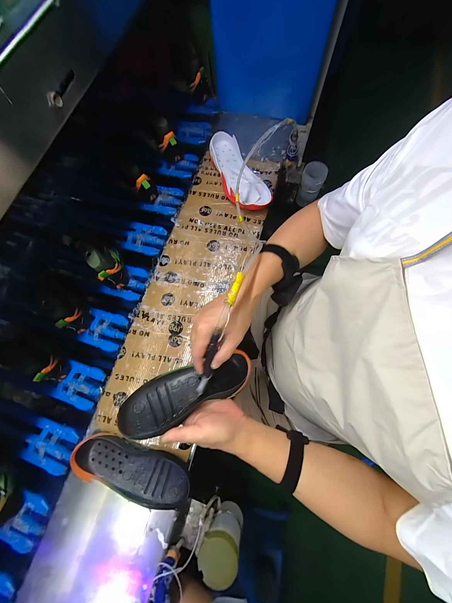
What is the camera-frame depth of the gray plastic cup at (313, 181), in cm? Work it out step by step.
Opposite edges: (318, 161), (302, 207)
True size across the line of sight ≈ 15.1 cm
Apparent size = √((318 - 302)² + (207 - 161)²) = 49 px
Focal length ≈ 220 px
Depth = focal length × true size / apparent size = 220 × 15.1 / 49 = 67.8 cm
